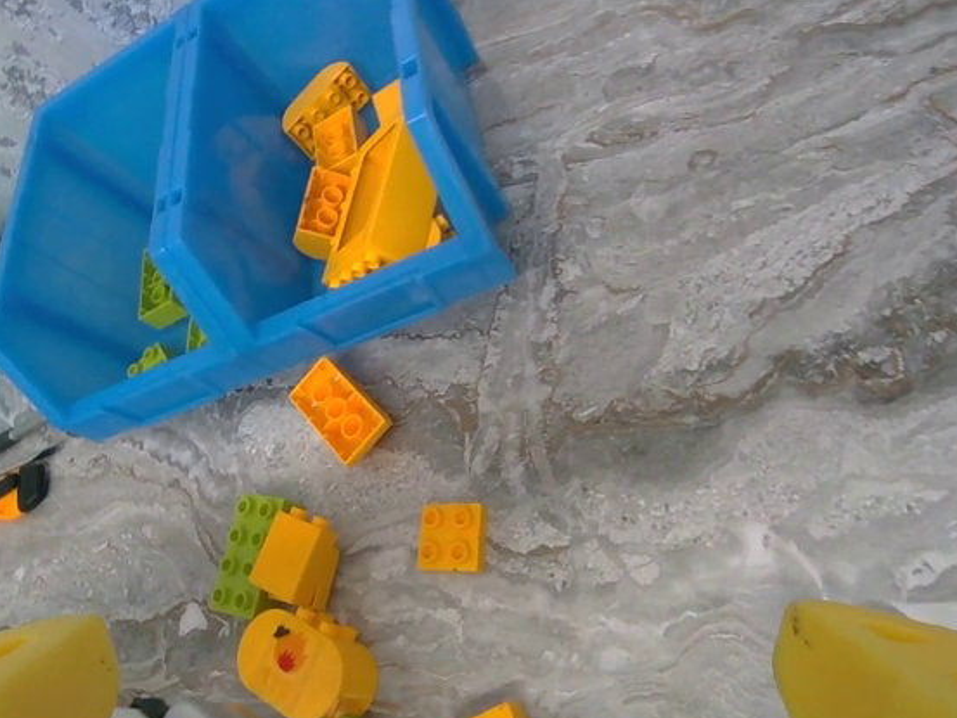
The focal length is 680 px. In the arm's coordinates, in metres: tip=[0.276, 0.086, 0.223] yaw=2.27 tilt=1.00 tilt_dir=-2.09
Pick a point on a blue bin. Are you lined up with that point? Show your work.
Blue bin: at (165, 154)
Going straight down, the gripper lands at: (705, 693)
Error right in the picture ≈ -0.216 m
Error up in the picture ≈ 0.278 m
Picture right, in the arm's axes = (cos(yaw), sin(yaw)) = (cos(2.27), sin(2.27)) = (-0.644, 0.765)
Picture up, in the arm's axes = (-sin(yaw), cos(yaw)) = (-0.765, -0.644)
Move = error right × picture right + error up × picture up = -0.216 × (-0.644, 0.765) + 0.278 × (-0.765, -0.644) = (-0.074, -0.344) m
Goal = tip + move = (0.276, 0.086) + (-0.074, -0.344) = (0.202, -0.258) m
Distance to move = √((-0.074)² + (-0.344)²) = 0.352 m
Lined up (within 0.02 m)? 0.352 ≥ 0.02, so no
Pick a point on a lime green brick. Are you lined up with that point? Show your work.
Lime green brick: at (234, 596)
Going straight down, the gripper lands at: (705, 693)
Error right in the picture ≈ -0.223 m
Error up in the picture ≈ 0.055 m
Picture right, in the arm's axes = (cos(yaw), sin(yaw)) = (cos(2.27), sin(2.27)) = (-0.644, 0.765)
Picture up, in the arm's axes = (-sin(yaw), cos(yaw)) = (-0.765, -0.644)
Move = error right × picture right + error up × picture up = -0.223 × (-0.644, 0.765) + 0.055 × (-0.765, -0.644) = (0.102, -0.206) m
Goal = tip + move = (0.276, 0.086) + (0.102, -0.206) = (0.378, -0.120) m
Distance to move = √(0.102² + (-0.206)²) = 0.230 m
Lined up (within 0.02 m)? 0.230 ≥ 0.02, so no
